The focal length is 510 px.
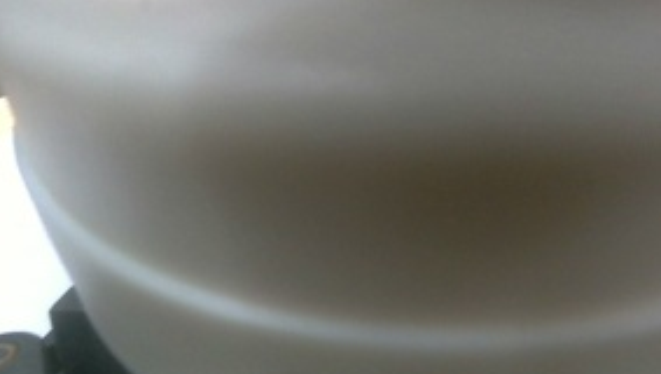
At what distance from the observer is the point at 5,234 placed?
0.194 metres

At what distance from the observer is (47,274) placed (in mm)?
176

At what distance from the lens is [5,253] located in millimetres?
185

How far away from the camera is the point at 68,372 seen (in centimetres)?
6.8

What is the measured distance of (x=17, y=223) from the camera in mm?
199

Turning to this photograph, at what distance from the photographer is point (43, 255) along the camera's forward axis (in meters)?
0.184
